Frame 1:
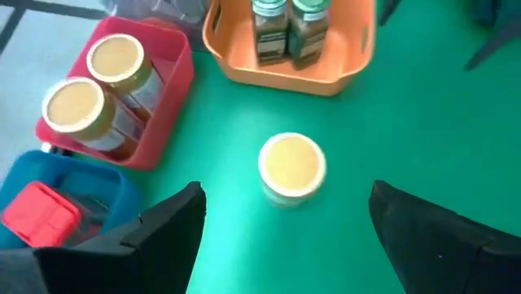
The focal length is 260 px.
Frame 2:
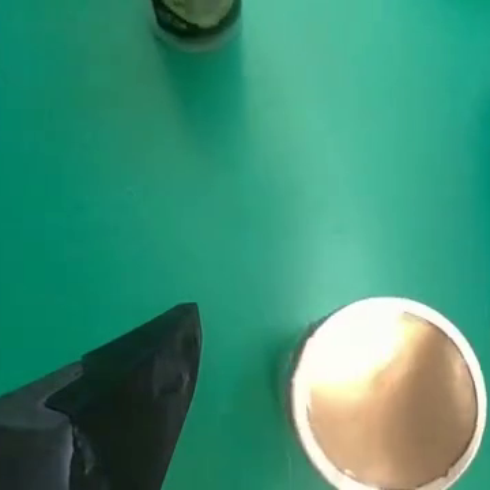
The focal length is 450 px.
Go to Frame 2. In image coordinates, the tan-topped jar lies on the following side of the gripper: right.
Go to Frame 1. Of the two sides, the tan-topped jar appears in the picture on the left.
